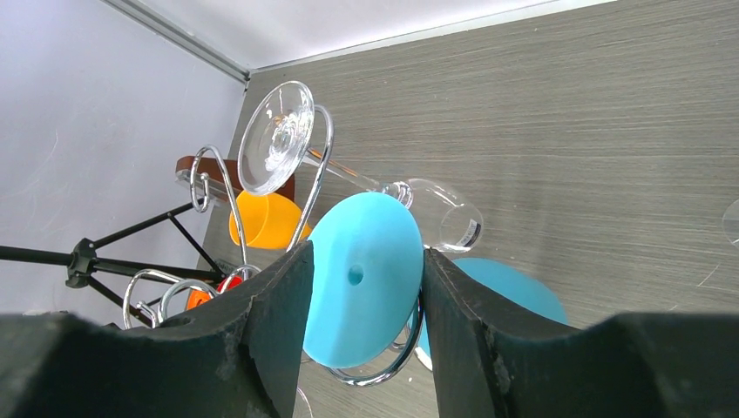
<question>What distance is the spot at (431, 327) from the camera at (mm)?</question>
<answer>119 mm</answer>
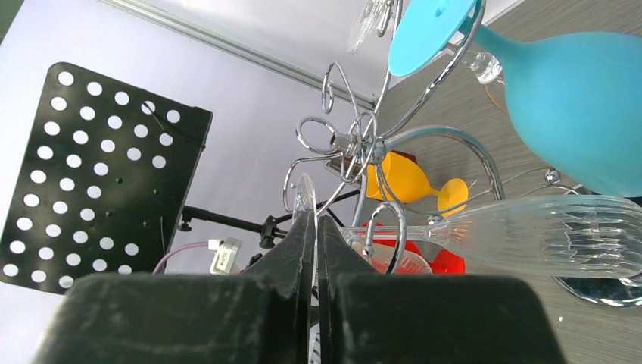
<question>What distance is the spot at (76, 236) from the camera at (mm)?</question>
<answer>571 mm</answer>
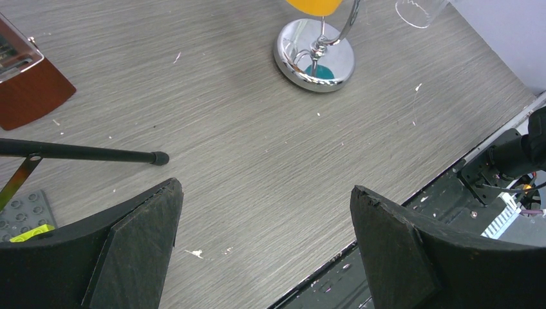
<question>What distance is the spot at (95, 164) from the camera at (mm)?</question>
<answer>346 mm</answer>
